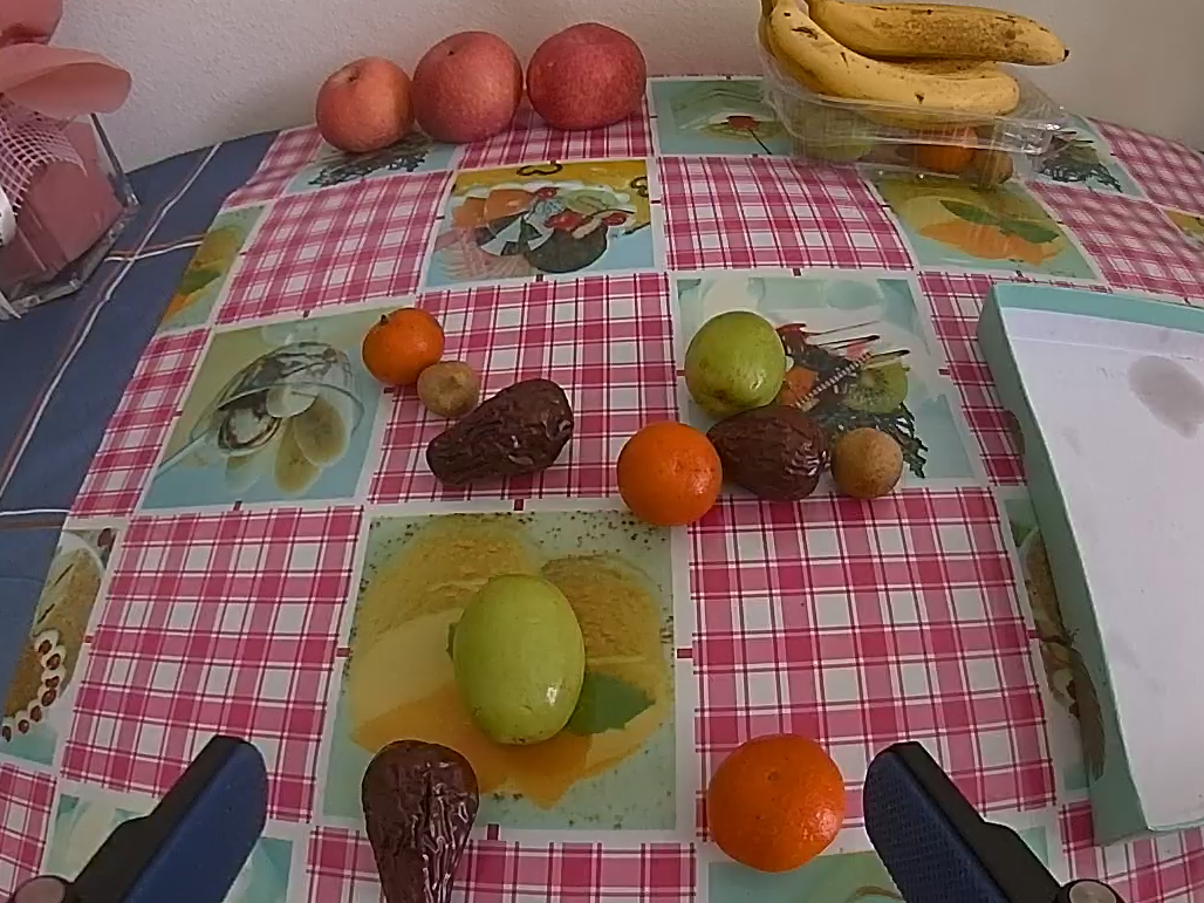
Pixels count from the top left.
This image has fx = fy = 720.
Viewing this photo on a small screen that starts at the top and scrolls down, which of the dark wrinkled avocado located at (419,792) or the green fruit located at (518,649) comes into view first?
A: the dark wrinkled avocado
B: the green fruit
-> B
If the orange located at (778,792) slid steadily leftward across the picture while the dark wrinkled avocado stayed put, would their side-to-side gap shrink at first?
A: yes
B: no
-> A
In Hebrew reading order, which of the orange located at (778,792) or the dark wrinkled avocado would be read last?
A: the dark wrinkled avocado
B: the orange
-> A
